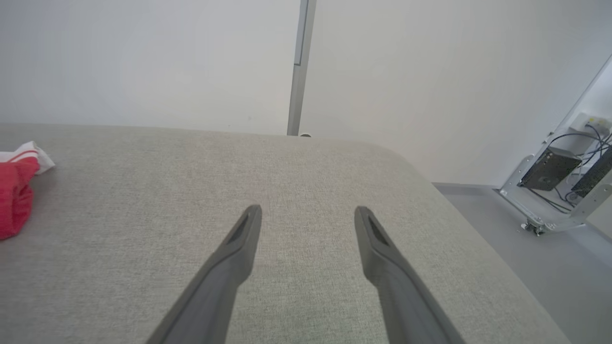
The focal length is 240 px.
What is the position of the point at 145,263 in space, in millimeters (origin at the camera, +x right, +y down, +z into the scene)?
(-122, 71, 179)

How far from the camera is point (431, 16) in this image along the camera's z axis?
55.4cm

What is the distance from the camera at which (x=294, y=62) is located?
0.553 m

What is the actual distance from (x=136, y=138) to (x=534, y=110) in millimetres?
1094

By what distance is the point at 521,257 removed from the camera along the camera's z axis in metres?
0.778

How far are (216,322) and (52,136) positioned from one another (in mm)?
421

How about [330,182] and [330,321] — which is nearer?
[330,321]

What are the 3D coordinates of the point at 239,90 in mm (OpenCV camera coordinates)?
(-154, -195, 561)

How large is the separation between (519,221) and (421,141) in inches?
24.51

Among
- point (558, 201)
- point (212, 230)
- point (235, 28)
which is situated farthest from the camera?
point (558, 201)

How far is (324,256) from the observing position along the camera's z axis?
21.3 centimetres

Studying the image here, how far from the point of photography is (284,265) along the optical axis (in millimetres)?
198

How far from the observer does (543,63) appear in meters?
0.650

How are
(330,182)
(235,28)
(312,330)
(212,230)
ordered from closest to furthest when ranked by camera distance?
(312,330), (212,230), (330,182), (235,28)

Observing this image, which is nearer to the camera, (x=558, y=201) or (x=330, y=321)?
(x=330, y=321)

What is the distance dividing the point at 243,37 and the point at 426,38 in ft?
1.481

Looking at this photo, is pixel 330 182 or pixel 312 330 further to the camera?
pixel 330 182

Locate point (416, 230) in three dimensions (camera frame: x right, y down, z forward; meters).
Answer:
(0.129, 0.068, 0.268)

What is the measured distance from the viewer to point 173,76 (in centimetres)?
52.0

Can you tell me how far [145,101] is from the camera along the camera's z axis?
0.538 metres

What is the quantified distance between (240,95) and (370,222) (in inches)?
21.60

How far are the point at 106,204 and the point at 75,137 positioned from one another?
0.186 metres

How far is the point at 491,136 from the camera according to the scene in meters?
0.787
